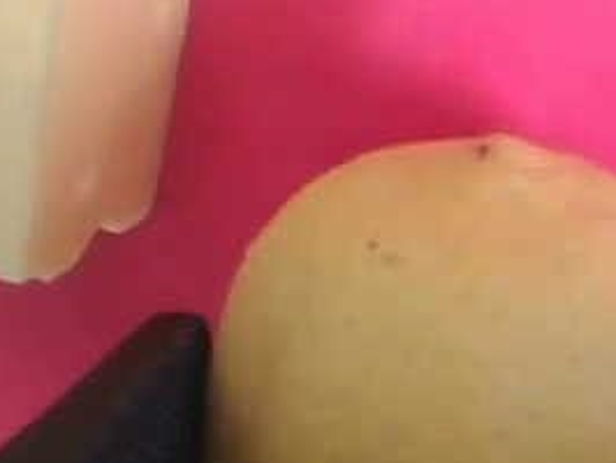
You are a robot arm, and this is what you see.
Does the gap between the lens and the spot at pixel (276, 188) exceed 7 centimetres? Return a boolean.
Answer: True
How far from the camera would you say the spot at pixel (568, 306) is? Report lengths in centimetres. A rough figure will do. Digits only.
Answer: 10
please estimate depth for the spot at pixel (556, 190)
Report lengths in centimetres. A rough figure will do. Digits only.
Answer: 11
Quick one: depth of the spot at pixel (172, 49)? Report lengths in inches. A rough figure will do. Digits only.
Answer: 6
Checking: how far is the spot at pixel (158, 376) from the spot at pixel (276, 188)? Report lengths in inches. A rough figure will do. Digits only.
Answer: 2
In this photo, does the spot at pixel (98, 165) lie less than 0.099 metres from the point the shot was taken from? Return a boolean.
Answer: False
